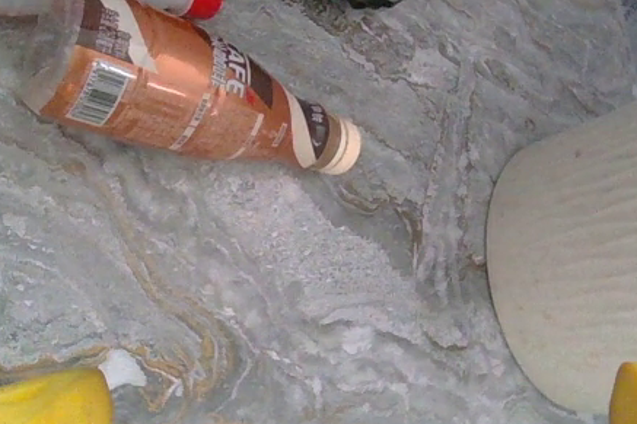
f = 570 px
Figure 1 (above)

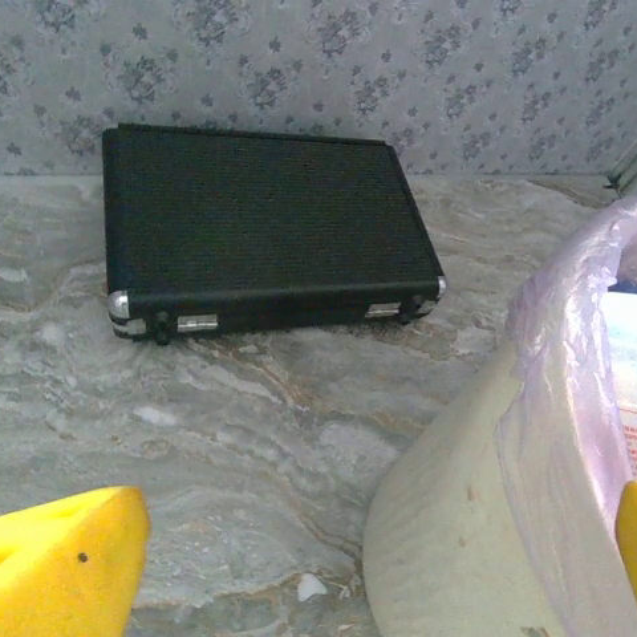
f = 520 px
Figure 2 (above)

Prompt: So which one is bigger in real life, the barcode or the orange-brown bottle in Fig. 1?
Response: the orange-brown bottle

